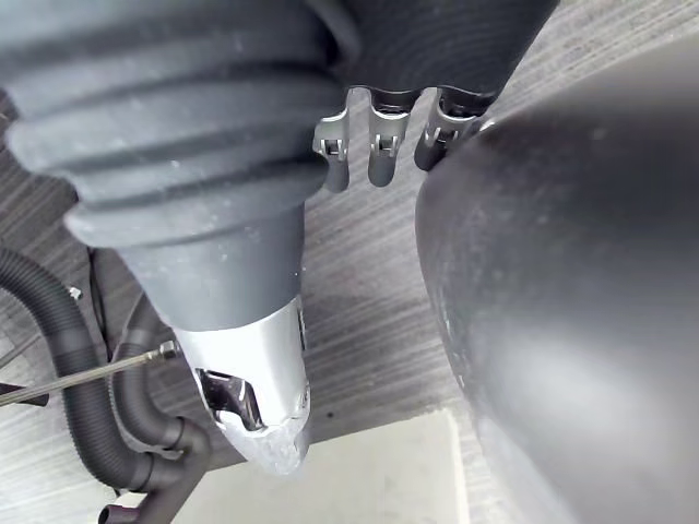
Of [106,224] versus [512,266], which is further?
[512,266]

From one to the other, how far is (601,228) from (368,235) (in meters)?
0.609

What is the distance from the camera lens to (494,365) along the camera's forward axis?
6.4 cm

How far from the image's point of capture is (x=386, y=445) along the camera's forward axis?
0.669 meters

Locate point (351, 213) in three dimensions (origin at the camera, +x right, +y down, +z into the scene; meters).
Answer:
(0.021, -0.119, 0.653)

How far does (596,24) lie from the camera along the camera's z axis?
51.3 centimetres

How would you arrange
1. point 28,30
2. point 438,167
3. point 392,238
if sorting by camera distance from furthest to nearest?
1. point 392,238
2. point 438,167
3. point 28,30

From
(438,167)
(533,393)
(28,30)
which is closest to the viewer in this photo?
(28,30)

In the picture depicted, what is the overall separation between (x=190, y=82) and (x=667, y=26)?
2.546ft

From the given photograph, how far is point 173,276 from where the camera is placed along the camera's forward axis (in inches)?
1.63

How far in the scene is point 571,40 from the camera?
0.526 metres

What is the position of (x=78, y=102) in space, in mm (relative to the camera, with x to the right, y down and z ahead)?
(-23, -15, 30)

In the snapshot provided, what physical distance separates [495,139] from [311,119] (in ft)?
0.144

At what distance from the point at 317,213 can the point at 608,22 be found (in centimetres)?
56.2

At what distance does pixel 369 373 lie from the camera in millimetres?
719

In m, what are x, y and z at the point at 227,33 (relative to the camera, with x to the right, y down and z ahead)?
(-0.011, -0.022, 0.031)

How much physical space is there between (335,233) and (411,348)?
0.930 feet

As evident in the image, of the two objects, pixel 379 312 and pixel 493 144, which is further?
pixel 379 312

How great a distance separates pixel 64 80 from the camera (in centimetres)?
2.8

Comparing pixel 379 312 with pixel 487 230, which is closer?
pixel 487 230

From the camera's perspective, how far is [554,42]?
20.91 inches

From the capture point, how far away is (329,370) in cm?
74.1

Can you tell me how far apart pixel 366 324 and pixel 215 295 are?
2.185 feet
